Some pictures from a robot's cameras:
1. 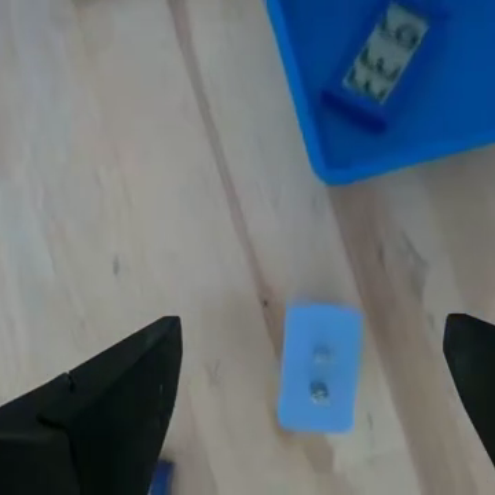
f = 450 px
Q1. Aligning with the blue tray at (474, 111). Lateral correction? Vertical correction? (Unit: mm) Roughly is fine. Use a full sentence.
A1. The gripper is lined up with the blue tray at (474, 111) once it moves 86 mm to the right and 46 mm up.

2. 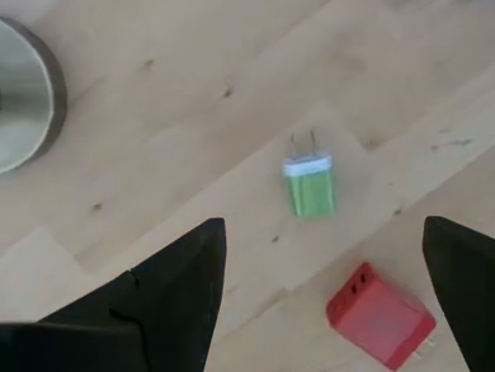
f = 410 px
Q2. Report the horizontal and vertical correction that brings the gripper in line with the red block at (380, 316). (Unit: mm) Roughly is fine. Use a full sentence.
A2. To center the red block at (380, 316) on the tool axis, the gripper moves 49 mm to the right and 124 mm down.

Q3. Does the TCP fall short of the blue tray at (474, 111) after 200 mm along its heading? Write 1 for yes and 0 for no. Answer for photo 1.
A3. 0

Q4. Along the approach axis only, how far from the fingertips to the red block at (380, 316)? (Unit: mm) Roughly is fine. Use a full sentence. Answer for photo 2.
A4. The red block at (380, 316) lies ahead of the gripper tips, along the gripper axis, by 110 mm.

